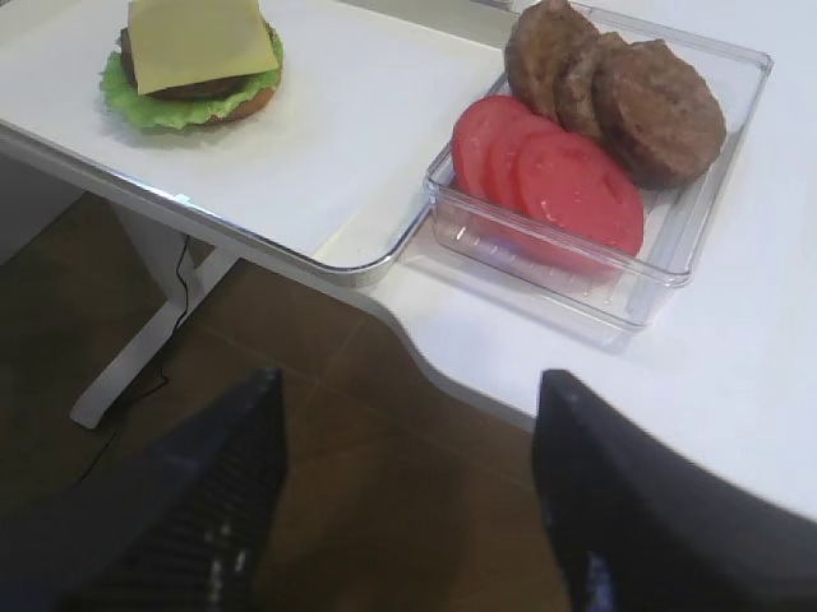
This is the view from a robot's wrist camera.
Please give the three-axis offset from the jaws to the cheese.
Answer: 13.7 cm left; 6.6 cm up; 31.2 cm forward
